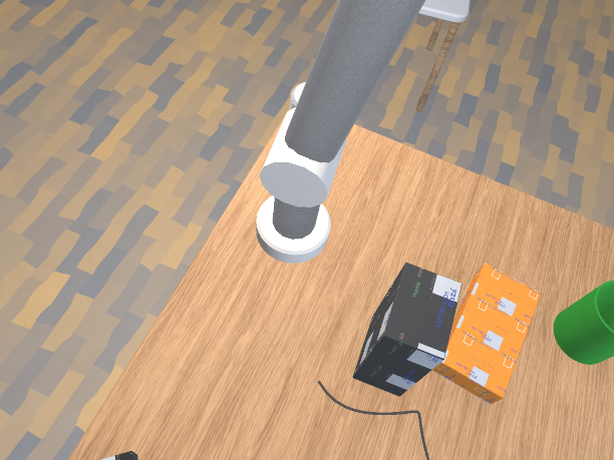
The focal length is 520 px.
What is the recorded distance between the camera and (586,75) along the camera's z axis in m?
2.31

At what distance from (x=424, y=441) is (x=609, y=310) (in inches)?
12.90

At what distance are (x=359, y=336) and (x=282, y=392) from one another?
0.13m

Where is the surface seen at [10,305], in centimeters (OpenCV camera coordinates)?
(-87.2, 22.1, 152.4)

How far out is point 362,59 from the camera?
43.4 centimetres

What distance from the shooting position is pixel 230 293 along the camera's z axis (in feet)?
2.34

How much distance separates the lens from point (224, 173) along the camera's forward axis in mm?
1837

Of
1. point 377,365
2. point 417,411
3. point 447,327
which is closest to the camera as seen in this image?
point 447,327

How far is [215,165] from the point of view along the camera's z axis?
1850 mm

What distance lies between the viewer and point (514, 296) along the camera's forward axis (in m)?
0.71

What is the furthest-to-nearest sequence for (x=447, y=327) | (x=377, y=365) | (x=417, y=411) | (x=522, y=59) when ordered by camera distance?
(x=522, y=59), (x=417, y=411), (x=377, y=365), (x=447, y=327)

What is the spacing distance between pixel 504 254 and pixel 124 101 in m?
1.61

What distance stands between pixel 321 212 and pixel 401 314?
0.839 ft

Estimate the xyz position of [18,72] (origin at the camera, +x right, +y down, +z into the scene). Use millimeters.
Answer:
(-1096, -599, 1967)

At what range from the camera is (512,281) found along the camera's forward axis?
2.382 ft

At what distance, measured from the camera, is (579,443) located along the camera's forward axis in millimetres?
663

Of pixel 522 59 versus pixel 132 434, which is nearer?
pixel 132 434

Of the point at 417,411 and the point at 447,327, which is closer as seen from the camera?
the point at 447,327

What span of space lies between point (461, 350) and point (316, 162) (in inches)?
12.33

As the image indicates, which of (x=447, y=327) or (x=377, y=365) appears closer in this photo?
(x=447, y=327)

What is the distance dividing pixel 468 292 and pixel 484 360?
11.0cm

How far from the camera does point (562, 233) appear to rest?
0.82 metres

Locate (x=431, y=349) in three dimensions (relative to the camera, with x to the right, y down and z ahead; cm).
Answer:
(12.7, 12.1, 52.2)
